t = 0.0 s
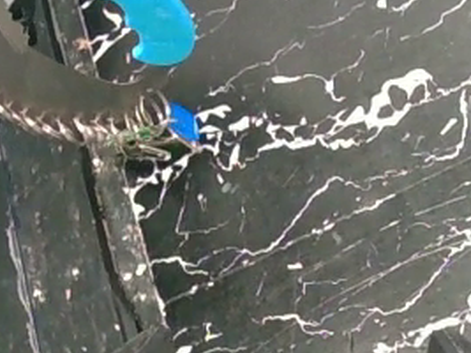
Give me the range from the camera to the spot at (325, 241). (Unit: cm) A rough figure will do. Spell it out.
thirty-nine centimetres
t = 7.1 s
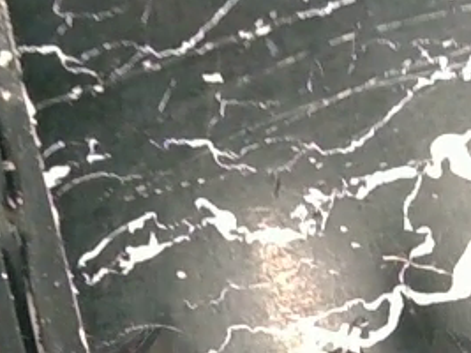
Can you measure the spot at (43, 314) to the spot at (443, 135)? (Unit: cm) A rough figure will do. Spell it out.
twenty centimetres
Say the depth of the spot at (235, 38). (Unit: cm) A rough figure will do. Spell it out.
thirty-one centimetres
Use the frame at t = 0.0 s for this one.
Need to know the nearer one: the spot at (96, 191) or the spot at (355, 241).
the spot at (355, 241)
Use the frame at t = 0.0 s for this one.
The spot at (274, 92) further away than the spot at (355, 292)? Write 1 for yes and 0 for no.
1
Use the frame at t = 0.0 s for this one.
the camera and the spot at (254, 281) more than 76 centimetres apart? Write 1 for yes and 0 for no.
0
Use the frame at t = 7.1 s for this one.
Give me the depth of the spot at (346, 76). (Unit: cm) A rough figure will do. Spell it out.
twenty-nine centimetres
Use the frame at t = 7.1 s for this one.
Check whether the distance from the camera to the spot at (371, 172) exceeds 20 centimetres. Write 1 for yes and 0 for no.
1
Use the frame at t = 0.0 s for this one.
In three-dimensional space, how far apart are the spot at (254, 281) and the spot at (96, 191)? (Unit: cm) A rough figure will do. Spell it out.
fourteen centimetres
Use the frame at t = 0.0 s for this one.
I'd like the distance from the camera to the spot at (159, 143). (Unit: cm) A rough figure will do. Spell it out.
forty-six centimetres
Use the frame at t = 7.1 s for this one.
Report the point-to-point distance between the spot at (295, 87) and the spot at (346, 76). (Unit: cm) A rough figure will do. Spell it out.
two centimetres
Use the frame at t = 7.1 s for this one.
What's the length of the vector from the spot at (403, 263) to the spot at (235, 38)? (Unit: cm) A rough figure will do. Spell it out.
twelve centimetres
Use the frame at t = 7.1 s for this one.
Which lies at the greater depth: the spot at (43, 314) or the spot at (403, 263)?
the spot at (43, 314)
